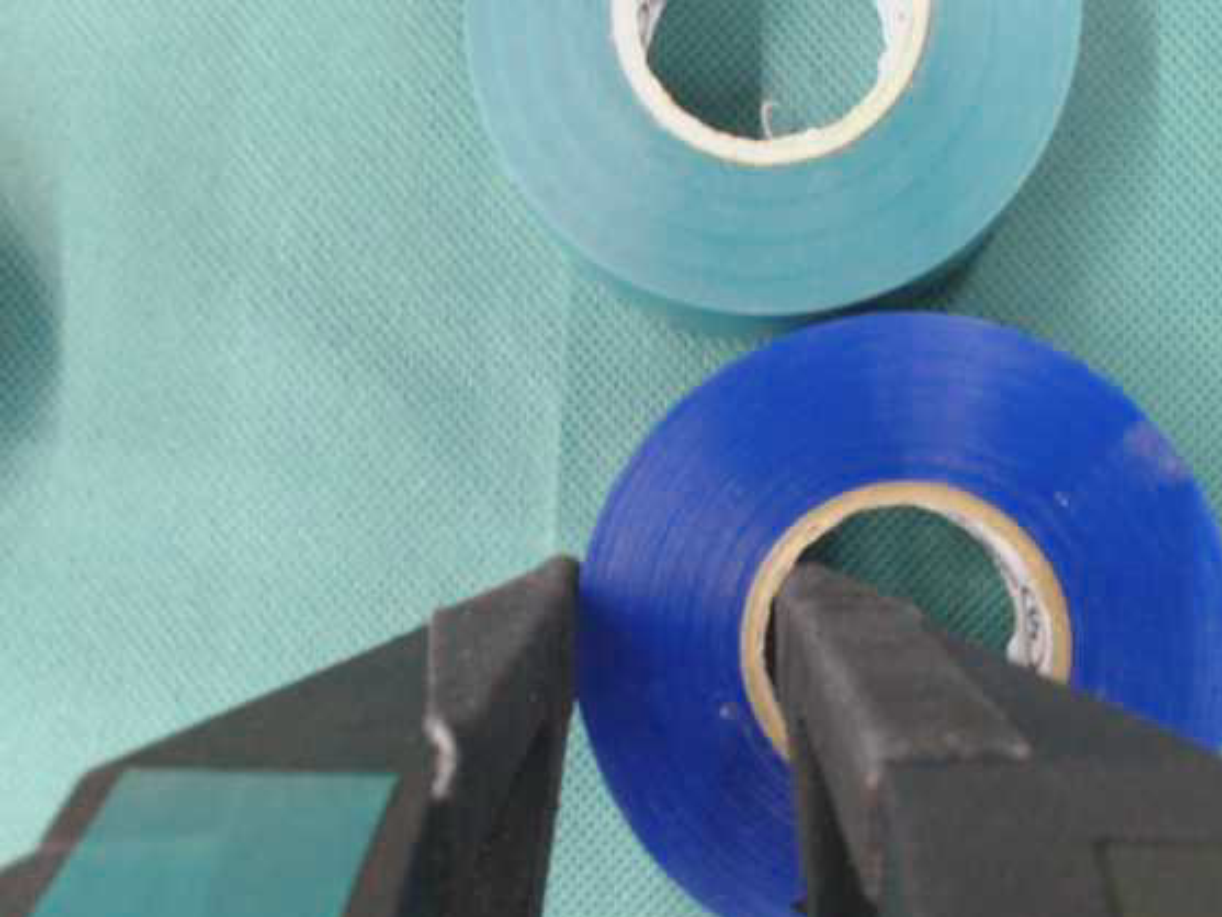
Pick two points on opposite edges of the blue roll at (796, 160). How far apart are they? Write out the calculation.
Actual size ~ 6.2 cm
Edges: (501, 160), (1038, 160)
Apparent size = 1038 - 501 = 537 px
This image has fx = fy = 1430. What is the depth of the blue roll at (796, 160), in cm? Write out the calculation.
Depth = focal length * actual size / apparent size = 1430 * 6.2 / 537 = 16.5 cm
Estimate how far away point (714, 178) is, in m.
0.165
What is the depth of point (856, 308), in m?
0.167
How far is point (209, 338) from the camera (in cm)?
18.7
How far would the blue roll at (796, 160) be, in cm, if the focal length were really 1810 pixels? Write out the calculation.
Depth = focal length * actual size / apparent size = 1810 * 6.2 / 537 = 20.9 cm
